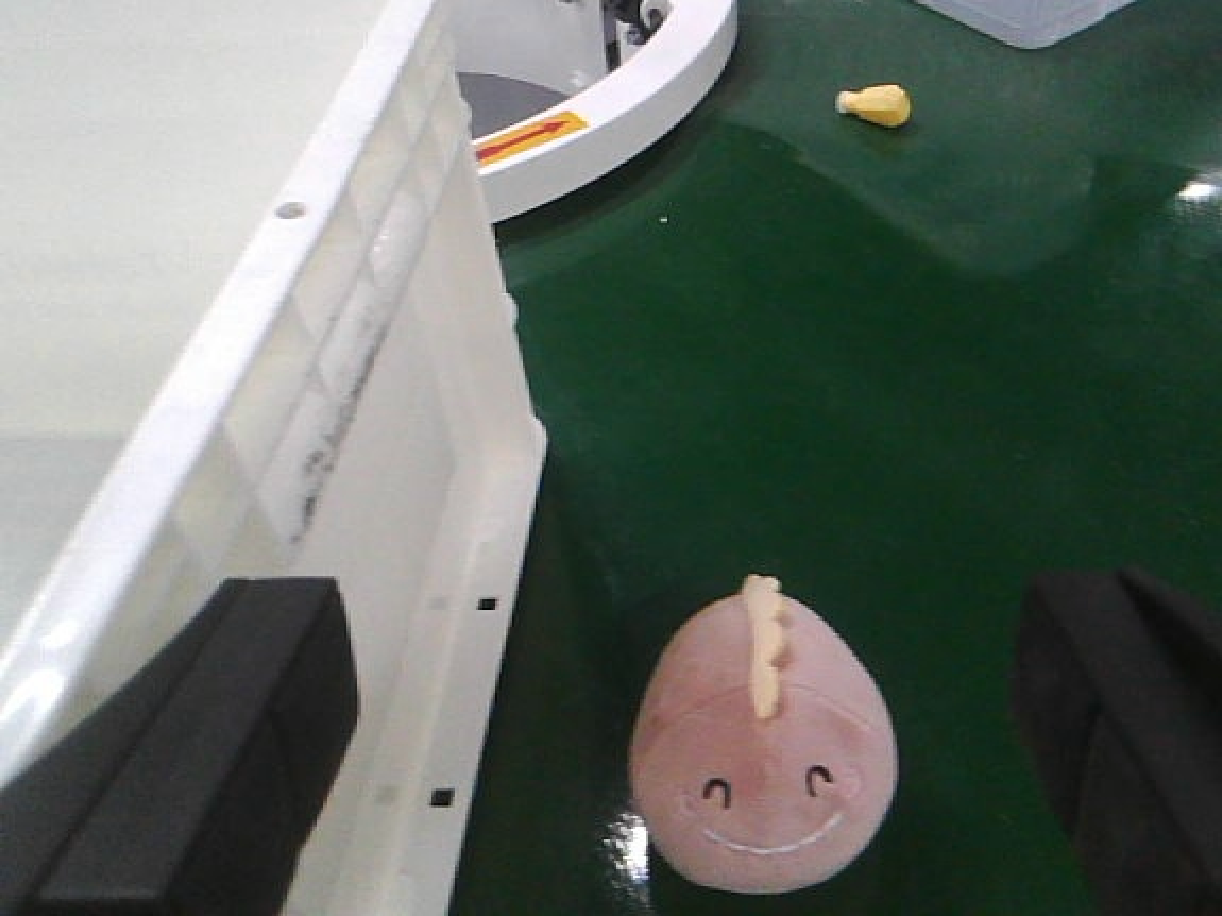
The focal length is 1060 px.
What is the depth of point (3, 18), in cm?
34.1
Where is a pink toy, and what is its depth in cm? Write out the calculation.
Position in the image: (766, 749)
Edges: (661, 656), (858, 853)
Apparent span = √((858 − 661)² + (853 − 656)²) = 279 px
Physical span ≈ 8.0 cm
Depth = focal length × physical span / apparent span = 1060 × 8.0 / 279 = 30.4 cm
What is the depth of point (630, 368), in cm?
50.9
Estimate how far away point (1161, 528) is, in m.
0.42
